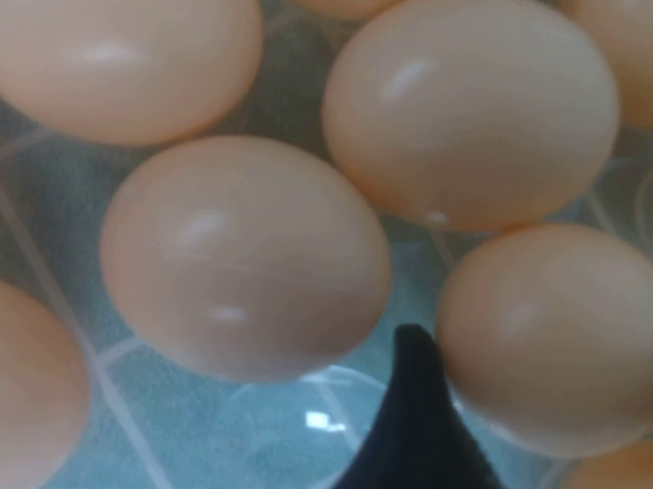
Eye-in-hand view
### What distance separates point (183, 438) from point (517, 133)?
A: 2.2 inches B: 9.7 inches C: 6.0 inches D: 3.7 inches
D: 3.7 inches

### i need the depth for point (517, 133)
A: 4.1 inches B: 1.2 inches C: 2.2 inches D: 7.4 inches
A: 4.1 inches

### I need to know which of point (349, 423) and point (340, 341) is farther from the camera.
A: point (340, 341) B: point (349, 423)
B: point (349, 423)

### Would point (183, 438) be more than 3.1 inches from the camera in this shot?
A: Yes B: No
A: Yes

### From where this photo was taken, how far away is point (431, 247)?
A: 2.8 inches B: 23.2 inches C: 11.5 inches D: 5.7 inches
D: 5.7 inches

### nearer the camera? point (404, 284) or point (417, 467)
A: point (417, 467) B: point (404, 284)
A: point (417, 467)

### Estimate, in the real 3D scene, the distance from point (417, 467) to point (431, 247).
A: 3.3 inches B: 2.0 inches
A: 3.3 inches

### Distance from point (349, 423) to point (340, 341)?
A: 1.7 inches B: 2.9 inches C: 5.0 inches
A: 1.7 inches

